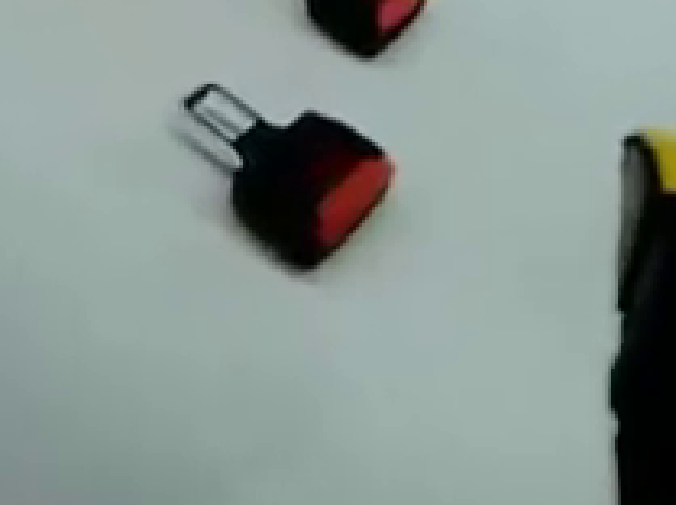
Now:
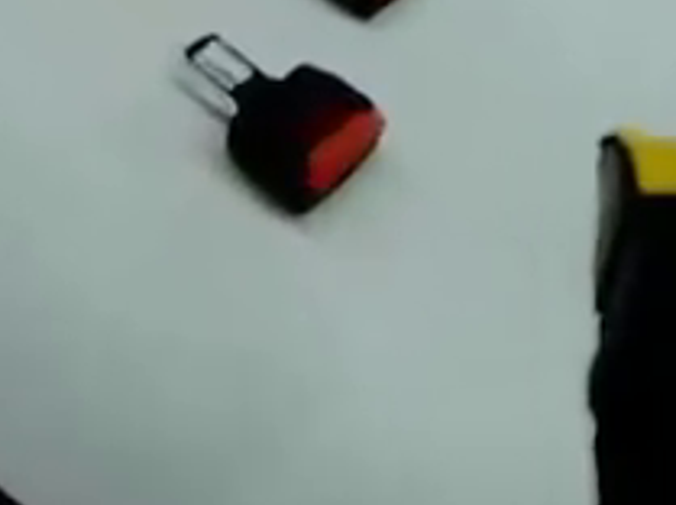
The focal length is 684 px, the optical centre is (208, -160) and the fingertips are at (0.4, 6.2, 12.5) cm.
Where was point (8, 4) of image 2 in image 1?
out of view
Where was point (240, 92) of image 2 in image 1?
[243, 143]
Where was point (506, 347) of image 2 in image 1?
[524, 385]
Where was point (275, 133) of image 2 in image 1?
[281, 186]
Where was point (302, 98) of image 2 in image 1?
[308, 148]
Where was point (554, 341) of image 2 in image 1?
[573, 372]
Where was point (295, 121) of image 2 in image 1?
[302, 172]
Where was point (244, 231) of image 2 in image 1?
[250, 284]
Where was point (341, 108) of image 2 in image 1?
[348, 156]
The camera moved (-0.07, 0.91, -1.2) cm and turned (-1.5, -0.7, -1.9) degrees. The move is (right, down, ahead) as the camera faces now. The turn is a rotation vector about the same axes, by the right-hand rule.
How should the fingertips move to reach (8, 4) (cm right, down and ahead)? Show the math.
Match in image 1: out of view, so can't triangulate
Depth by eye ≈ 30.9 cm
Right of the camera ≈ -9.5 cm
Down from the camera ≈ 7.8 cm
From the fingertips = (right, down, depth) − fingertips = (-9.5, 7.8, 30.9) − (0.4, 6.2, 12.5) = (-9.9, 1.6, 18.4) cm
Between the fingers? no
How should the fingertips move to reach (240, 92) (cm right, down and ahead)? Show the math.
Match in image 1: (243, 143)
Lens distortion: too large to triangulate
Depth by eye ≈ 26.8 cm
Right of the camera ≈ 1.4 cm
Down from the camera ≈ 10.4 cm
From the fingertips = (right, down, depth) − fingertips = (1.4, 10.4, 26.8) − (0.4, 6.2, 12.5) = (1.0, 4.2, 14.3) cm
Between the fingers? no
